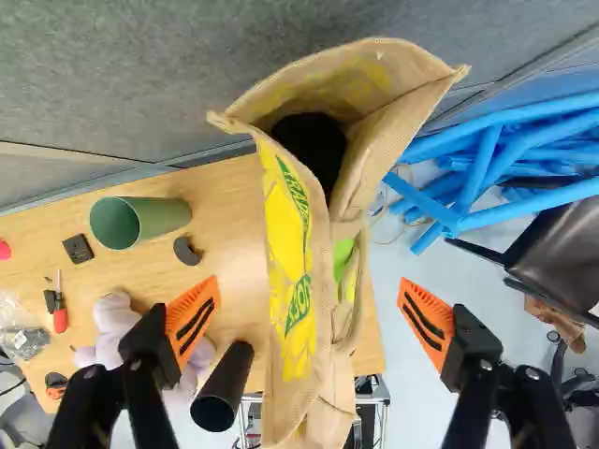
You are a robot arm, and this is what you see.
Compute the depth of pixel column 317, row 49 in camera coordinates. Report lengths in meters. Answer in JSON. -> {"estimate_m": 0.241}
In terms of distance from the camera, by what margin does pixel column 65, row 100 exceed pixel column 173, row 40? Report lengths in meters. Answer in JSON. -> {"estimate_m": 0.038}
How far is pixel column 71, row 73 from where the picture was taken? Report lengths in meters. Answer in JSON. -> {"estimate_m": 0.190}
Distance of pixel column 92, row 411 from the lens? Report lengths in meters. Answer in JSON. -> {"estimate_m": 0.062}
